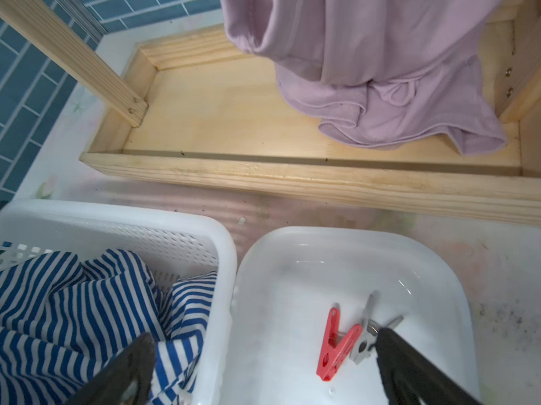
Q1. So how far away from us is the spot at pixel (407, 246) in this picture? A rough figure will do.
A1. The spot at pixel (407, 246) sits about 0.17 meters away.

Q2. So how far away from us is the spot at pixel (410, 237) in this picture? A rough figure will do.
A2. The spot at pixel (410, 237) sits about 0.23 meters away.

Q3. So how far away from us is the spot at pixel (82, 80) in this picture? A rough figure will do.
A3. The spot at pixel (82, 80) sits about 0.33 meters away.

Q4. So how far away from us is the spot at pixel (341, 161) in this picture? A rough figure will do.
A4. The spot at pixel (341, 161) sits about 0.27 meters away.

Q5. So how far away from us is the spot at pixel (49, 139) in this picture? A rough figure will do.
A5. The spot at pixel (49, 139) sits about 0.52 meters away.

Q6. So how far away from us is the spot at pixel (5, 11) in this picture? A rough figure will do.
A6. The spot at pixel (5, 11) sits about 0.25 meters away.

